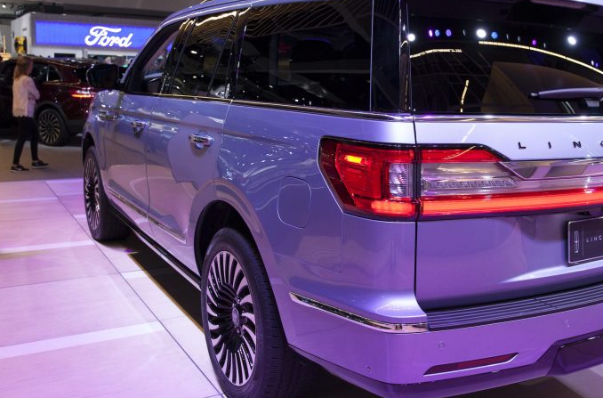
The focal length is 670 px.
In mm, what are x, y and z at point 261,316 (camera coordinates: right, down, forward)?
(-154, 449, 2568)

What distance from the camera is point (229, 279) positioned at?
288 cm

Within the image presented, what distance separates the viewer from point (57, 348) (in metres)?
3.57

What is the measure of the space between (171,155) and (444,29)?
1.76 metres

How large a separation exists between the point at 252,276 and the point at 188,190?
800 mm

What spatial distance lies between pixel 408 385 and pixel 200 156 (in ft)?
5.00

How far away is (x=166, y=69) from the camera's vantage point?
3891mm

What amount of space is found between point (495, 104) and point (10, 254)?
442 centimetres

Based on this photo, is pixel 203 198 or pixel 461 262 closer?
pixel 461 262

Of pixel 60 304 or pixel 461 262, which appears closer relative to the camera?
pixel 461 262

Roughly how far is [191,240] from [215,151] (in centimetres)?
58

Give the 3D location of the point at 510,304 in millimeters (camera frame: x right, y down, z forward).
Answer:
(676, 340, 2135)

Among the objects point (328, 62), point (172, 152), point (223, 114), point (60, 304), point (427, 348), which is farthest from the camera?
point (60, 304)

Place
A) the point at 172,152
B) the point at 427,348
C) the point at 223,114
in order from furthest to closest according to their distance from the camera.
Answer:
the point at 172,152, the point at 223,114, the point at 427,348

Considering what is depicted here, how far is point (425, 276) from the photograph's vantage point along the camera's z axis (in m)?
2.00

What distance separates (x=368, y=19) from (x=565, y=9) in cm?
79

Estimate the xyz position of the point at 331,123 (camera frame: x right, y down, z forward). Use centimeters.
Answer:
(10, -25, 221)

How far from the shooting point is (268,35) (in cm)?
282

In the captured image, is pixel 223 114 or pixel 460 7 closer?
pixel 460 7

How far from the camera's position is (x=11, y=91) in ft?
41.8

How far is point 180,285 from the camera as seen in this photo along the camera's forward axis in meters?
4.62

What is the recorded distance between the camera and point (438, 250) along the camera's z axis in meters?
2.01

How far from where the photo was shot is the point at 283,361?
2.58 m
